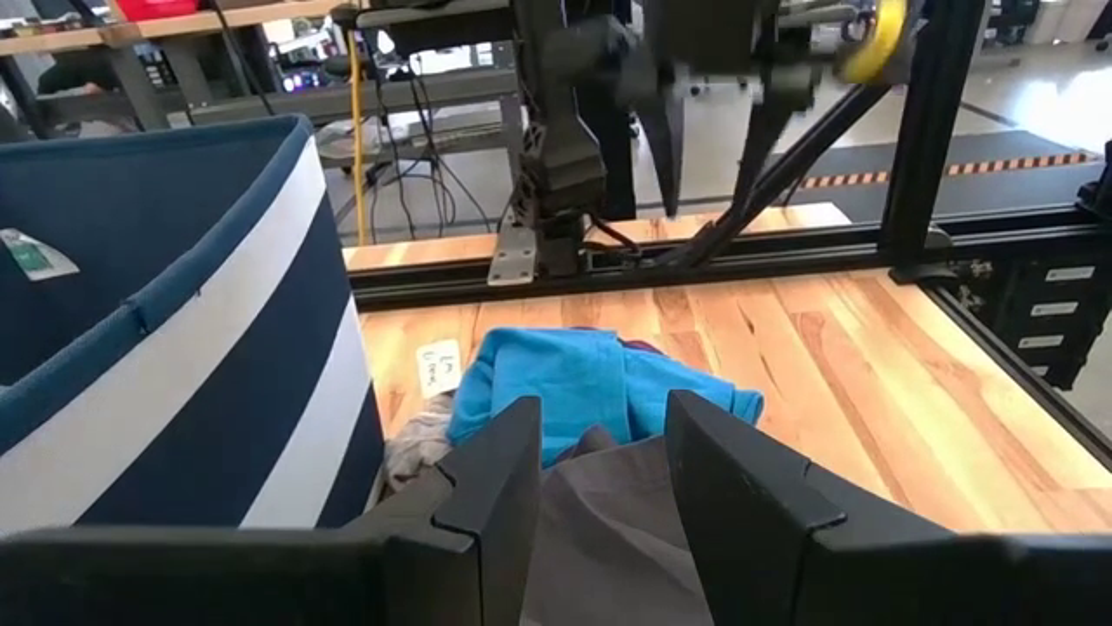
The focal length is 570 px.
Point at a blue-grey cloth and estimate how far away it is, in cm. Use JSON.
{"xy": [600, 383], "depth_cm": 38.1}
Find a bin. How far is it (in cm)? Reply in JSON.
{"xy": [191, 414], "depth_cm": 17.4}
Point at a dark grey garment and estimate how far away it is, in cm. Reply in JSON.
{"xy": [612, 567], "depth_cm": 26.5}
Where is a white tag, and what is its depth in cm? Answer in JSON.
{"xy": [430, 367], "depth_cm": 54.0}
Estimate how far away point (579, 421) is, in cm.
36.9
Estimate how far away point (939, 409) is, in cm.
43.1
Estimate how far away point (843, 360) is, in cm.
49.1
